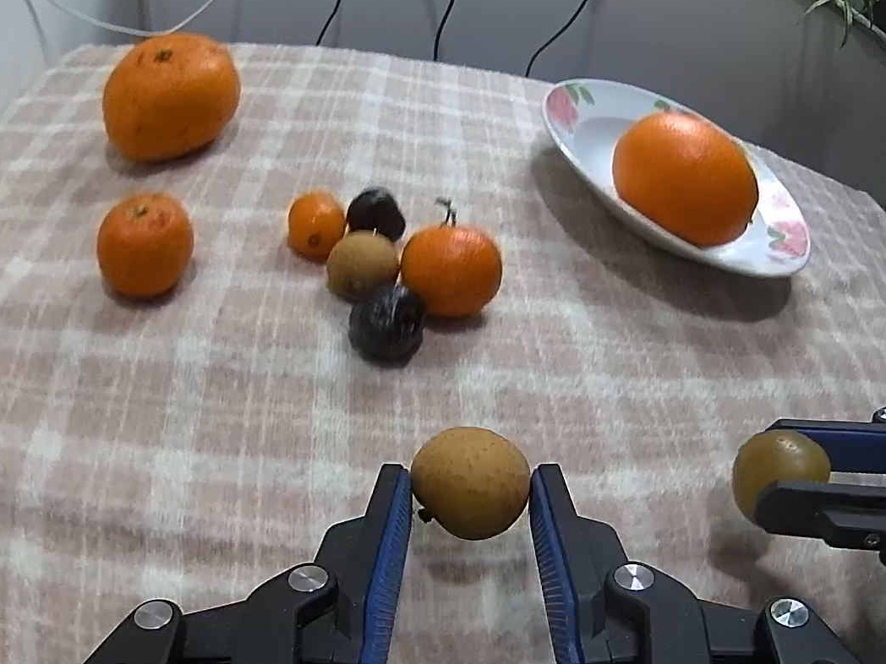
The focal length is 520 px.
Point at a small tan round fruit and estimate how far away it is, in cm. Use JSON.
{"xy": [469, 476], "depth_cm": 11.3}
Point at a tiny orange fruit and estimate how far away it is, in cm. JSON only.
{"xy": [144, 240], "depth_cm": 15.0}
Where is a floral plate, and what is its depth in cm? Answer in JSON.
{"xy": [587, 114], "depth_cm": 29.5}
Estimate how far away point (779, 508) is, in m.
0.130
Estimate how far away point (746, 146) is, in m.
0.414
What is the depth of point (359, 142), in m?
0.253
